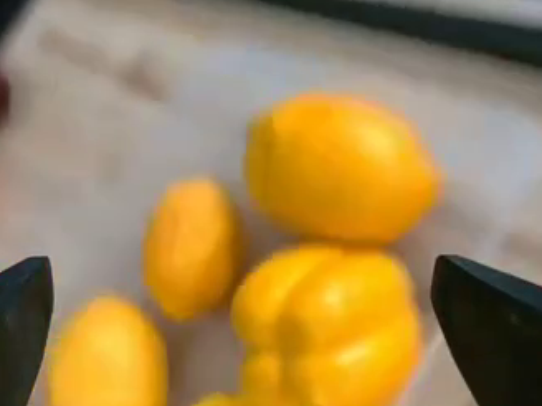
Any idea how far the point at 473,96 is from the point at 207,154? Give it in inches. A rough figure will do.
7
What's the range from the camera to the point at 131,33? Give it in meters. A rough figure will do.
0.44
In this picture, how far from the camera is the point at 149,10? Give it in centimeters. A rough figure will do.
45
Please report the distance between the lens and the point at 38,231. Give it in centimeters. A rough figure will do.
40
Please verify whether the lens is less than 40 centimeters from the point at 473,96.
Yes
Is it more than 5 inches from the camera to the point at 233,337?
Yes
